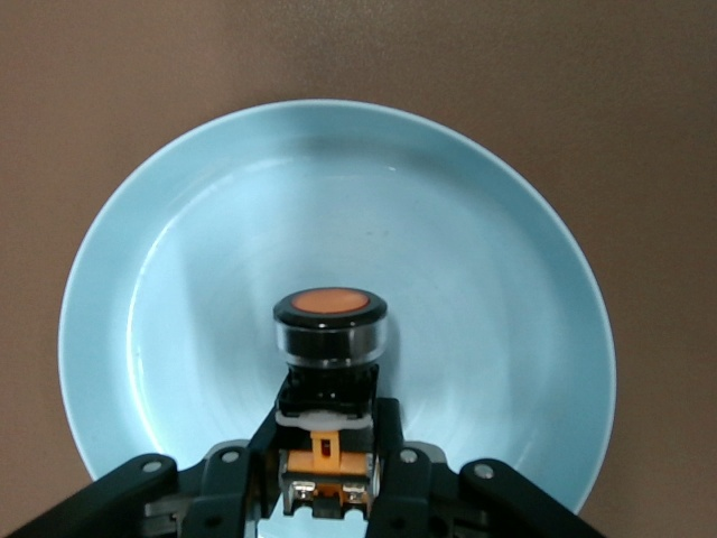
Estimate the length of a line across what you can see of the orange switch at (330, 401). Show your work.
Physical span ≈ 6.8 cm
Edge pixels: (330, 287), (330, 517)
Span in pixels = 517 - 287 = 230 px
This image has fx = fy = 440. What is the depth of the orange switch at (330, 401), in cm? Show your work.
Depth = focal length * physical span / span in pixels = 440 * 6.8 / 230 = 13.0 cm
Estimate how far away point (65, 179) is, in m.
0.160
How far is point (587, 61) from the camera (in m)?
0.135
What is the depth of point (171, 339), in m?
0.157
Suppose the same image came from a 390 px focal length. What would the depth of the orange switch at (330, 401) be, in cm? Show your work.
Depth = focal length * physical span / span in pixels = 390 * 6.8 / 230 = 11.5 cm
